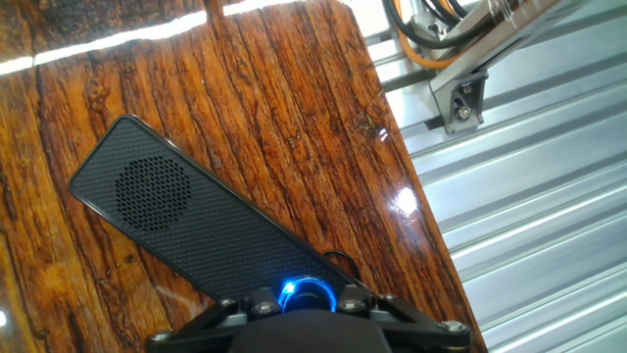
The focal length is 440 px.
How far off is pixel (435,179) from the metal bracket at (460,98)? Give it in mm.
It comes to 67 mm.

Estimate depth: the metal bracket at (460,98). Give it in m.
0.348 m or so.

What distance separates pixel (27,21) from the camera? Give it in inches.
Its depth is about 12.7 in.

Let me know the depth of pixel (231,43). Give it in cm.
Looks like 34.0 cm.

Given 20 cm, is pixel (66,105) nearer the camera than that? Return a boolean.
false

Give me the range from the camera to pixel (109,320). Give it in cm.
It's roughly 30.6 cm from the lens.

